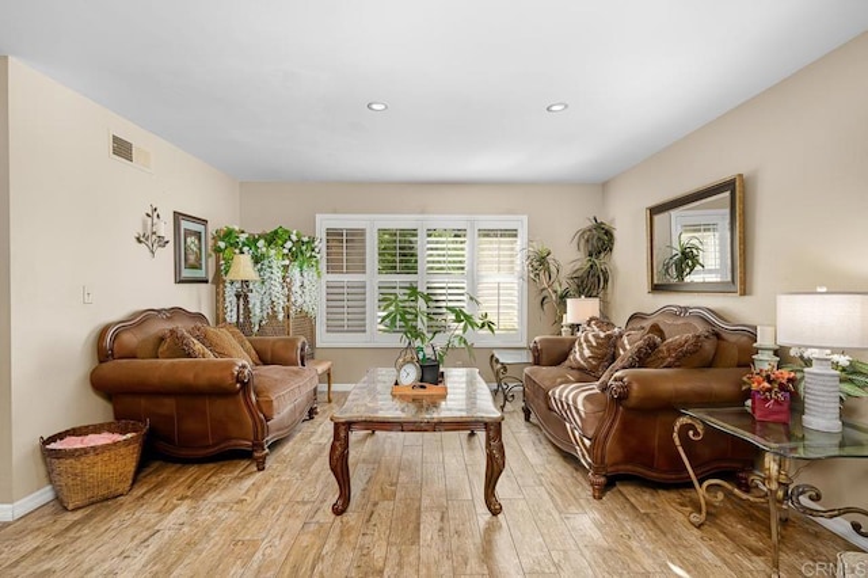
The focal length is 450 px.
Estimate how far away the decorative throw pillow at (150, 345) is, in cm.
339.5
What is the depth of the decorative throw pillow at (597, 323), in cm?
422.5
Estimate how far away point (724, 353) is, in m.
2.87
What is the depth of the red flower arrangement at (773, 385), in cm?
220.5
